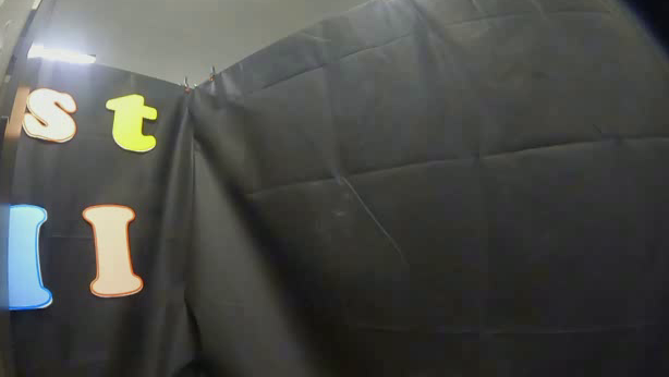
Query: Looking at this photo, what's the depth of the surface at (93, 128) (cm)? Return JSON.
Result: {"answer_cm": 94.4}
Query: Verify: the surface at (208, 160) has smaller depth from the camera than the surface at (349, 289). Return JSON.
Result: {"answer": false}
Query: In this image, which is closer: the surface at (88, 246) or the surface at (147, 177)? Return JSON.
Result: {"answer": "surface at (88, 246)"}
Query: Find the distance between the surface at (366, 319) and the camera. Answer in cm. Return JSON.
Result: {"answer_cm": 74.4}
